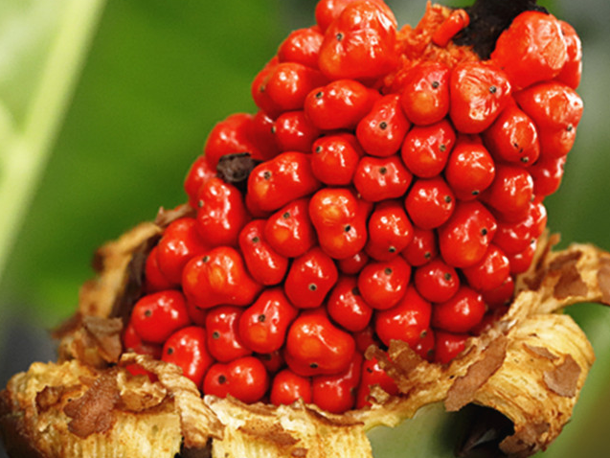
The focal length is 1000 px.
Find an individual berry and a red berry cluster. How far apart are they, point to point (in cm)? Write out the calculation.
Individual berry: pixel (359, 43), depth ≈ 12.3 cm
Red berry cluster: pixel (361, 204), depth ≈ 12.5 cm
Gap in the image plane ≈ 2.0 cm
Depth gap = 12.5 − 12.3 = 0.2 cm
Total distance = √(gap in the image plane² + depth gap²) = √(2.0² + 0.2²) = 2.0 cm
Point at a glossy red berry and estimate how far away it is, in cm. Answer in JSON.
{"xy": [318, 345], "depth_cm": 12.7}
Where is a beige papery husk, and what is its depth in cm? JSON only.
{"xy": [268, 452], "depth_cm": 11.6}
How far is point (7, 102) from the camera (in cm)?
15.1
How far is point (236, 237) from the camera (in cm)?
13.3
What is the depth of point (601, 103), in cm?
14.2
